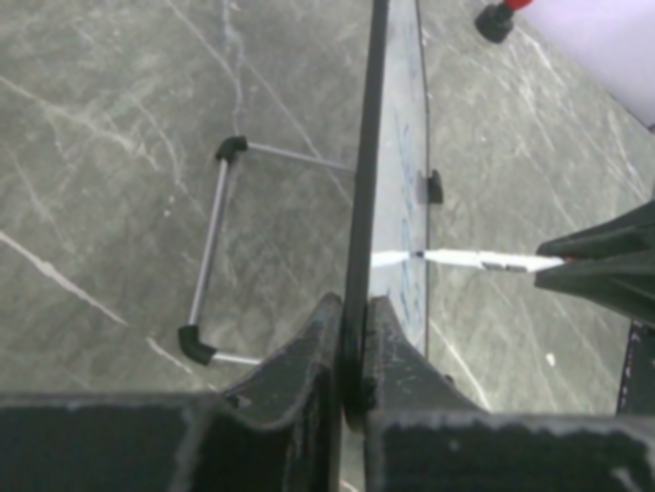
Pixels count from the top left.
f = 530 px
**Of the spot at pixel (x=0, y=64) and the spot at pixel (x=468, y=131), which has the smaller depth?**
the spot at pixel (x=0, y=64)

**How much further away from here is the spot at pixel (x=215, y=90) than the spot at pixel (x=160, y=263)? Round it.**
7 centimetres

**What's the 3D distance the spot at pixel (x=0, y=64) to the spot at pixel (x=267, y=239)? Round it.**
19 centimetres

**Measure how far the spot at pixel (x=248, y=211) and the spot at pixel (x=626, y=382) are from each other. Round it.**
34 centimetres

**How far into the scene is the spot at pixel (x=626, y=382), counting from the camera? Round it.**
42 centimetres

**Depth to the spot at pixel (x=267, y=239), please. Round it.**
36 centimetres

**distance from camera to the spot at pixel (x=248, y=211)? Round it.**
36 centimetres

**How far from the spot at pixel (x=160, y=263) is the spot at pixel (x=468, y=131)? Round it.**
31 centimetres

